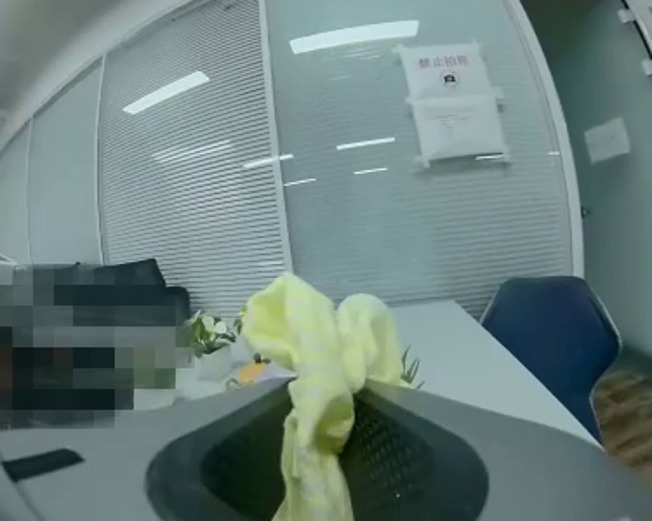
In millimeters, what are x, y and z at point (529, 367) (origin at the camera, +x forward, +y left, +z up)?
(626, -587, -315)

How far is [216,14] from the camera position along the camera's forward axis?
0.967m

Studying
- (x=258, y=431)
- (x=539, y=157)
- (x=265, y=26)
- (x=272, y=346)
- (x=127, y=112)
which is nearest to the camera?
(x=258, y=431)

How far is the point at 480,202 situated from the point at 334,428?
3.246 ft

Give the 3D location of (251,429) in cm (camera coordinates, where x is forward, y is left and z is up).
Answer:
(7.4, 2.3, -5.4)

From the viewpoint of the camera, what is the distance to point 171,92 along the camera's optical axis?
1.041m

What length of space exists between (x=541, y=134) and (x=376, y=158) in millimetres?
672

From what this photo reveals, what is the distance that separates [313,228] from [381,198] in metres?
0.276

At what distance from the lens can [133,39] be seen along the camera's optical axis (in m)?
1.074

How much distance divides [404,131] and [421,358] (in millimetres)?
779

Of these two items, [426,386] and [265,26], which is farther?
[265,26]

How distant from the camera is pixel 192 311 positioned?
43.85 inches

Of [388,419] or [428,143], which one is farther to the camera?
[428,143]

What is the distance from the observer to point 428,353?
54.7 cm

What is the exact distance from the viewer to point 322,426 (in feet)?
0.303

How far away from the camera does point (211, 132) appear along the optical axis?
1016 mm

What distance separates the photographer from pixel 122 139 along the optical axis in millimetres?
1118

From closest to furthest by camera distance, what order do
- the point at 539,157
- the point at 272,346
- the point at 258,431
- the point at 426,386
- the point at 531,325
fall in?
1. the point at 258,431
2. the point at 272,346
3. the point at 426,386
4. the point at 531,325
5. the point at 539,157

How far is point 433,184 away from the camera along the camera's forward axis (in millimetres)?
887

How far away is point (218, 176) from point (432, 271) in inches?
36.98

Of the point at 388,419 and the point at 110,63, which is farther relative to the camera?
the point at 110,63

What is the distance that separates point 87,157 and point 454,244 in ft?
6.570

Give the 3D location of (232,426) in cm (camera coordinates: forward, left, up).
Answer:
(6.7, 2.7, -4.9)
